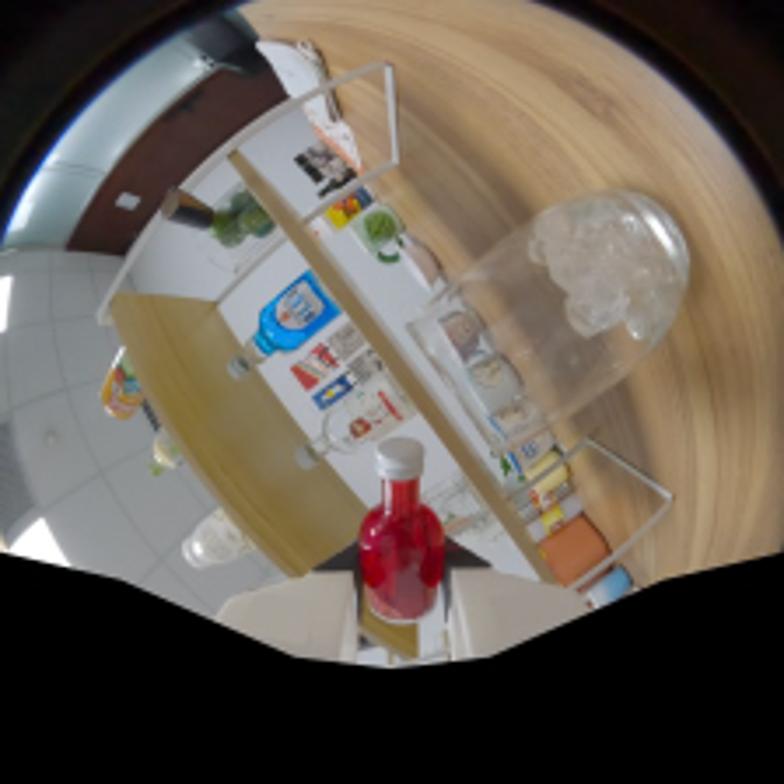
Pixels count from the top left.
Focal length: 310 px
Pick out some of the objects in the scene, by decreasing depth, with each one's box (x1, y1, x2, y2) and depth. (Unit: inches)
orange box: [539, 514, 612, 588]; 22.7 in
green plant: [364, 210, 399, 245]; 21.7 in
clear glass bottle: [294, 371, 416, 469]; 7.7 in
blue bottle: [228, 270, 340, 378]; 7.2 in
green plant: [238, 203, 273, 234]; 6.7 in
green plant: [210, 210, 248, 248]; 6.6 in
glass with ice: [410, 192, 690, 448]; 3.0 in

